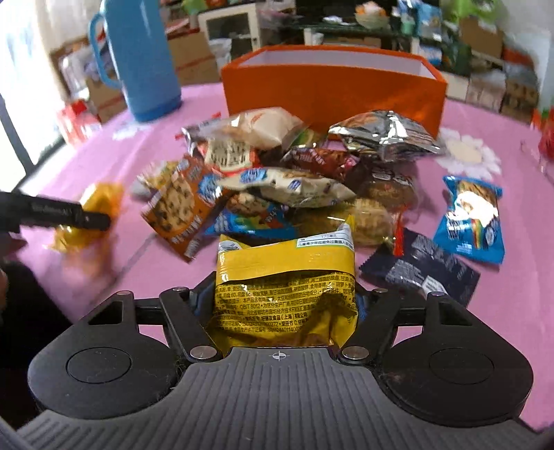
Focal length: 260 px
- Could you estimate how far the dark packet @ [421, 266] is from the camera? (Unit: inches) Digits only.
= 6.6
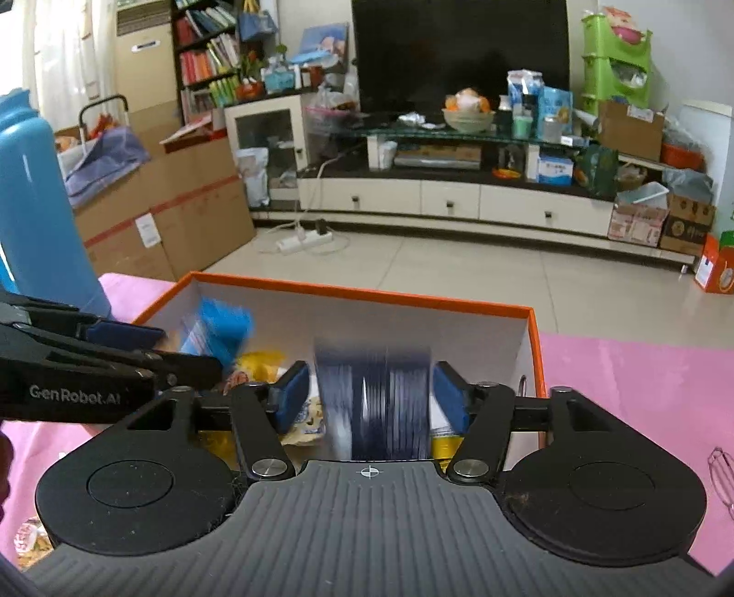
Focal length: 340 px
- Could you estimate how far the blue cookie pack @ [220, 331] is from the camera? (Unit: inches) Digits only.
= 6.7
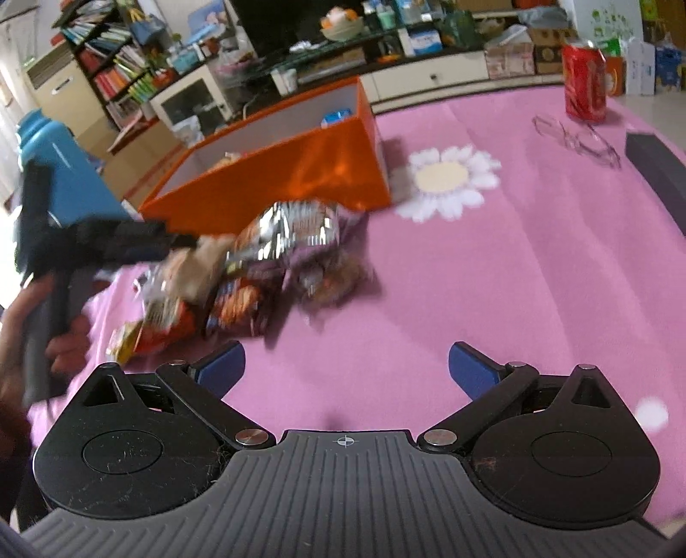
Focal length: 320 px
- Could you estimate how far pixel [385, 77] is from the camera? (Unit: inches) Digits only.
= 51.5
